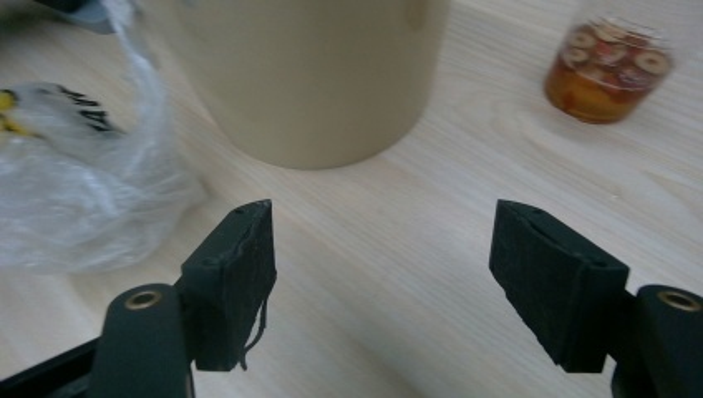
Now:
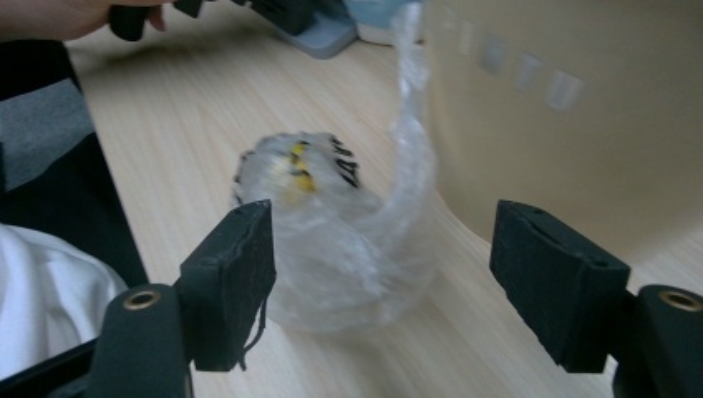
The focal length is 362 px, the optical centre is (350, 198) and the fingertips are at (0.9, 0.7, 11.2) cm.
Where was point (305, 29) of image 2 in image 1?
[82, 4]
